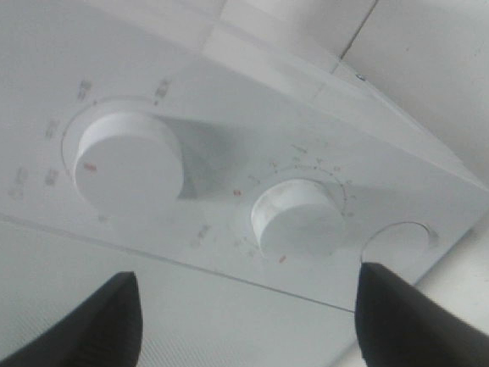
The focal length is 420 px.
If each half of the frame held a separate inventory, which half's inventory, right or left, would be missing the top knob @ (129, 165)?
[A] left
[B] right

[B] right

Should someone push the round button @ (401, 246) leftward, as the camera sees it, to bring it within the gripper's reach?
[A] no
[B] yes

[B] yes

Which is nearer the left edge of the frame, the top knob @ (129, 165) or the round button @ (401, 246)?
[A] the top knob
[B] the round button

[A] the top knob

